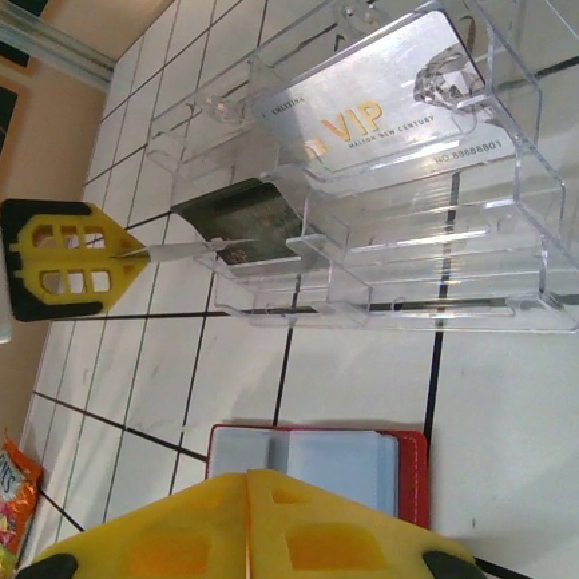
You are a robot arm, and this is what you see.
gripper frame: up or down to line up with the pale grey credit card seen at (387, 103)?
up
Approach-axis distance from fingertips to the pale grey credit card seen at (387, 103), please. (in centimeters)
around 12.7cm
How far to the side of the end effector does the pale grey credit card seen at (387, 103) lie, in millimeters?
right by 51mm
